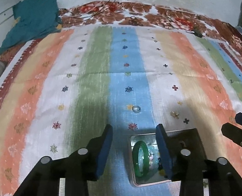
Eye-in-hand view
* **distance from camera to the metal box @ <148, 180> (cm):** 22.0
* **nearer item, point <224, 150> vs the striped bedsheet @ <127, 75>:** point <224, 150>
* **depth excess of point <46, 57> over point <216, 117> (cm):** 15.3
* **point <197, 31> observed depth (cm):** 68.6
